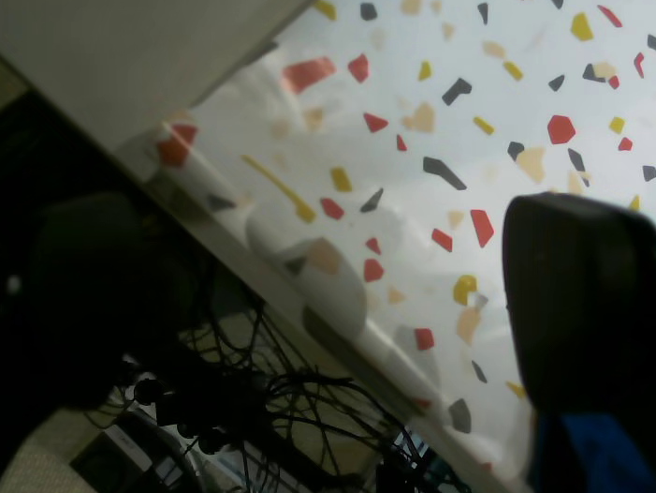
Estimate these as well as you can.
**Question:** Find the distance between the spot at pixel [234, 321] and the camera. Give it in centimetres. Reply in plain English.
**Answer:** The camera is separated from the spot at pixel [234, 321] by 93.3 centimetres.

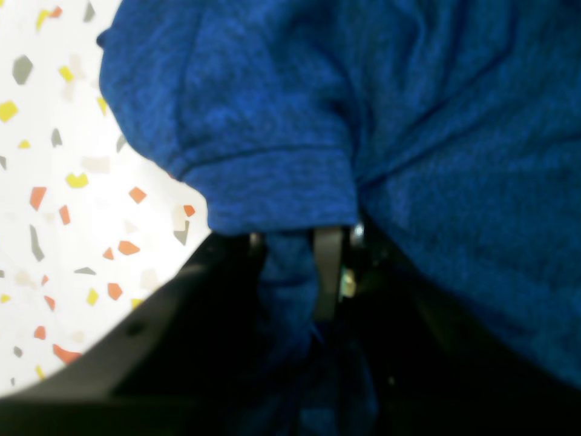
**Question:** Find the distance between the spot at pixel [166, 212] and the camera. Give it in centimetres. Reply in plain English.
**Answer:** The camera is separated from the spot at pixel [166, 212] by 15.0 centimetres.

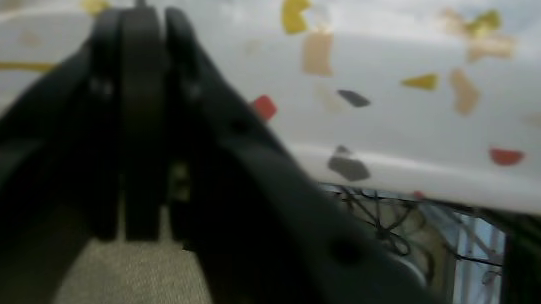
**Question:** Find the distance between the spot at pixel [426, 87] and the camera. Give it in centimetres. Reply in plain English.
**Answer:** The camera is separated from the spot at pixel [426, 87] by 17.0 centimetres.

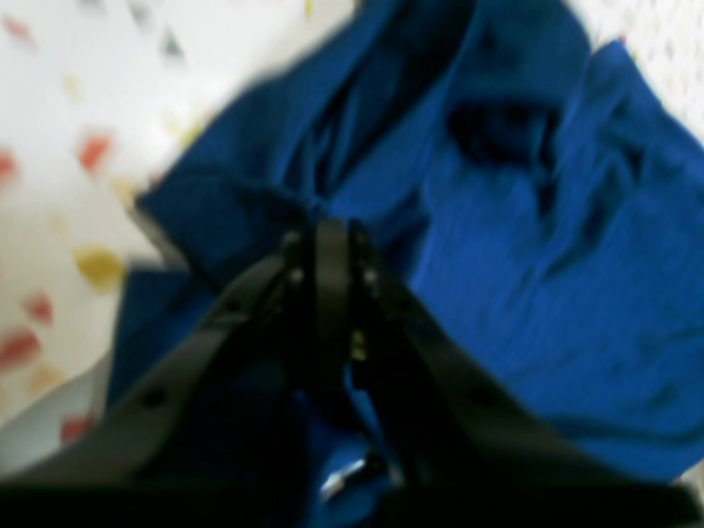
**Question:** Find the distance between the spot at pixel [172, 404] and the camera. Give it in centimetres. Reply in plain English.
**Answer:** The camera is separated from the spot at pixel [172, 404] by 5.8 centimetres.

